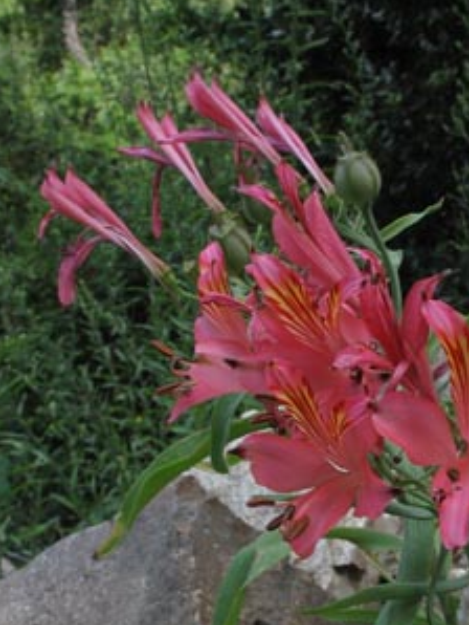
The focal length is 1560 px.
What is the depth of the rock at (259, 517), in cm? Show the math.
Endpoints: (202, 466), (349, 586)
Real size ≈ 9.4 cm
Apparent size = sqrt((349 - 202)^2 + (586 - 466)^2) = 190 px
Depth = focal length * real size / apparent size = 1560 * 9.4 / 190 = 77.2 cm
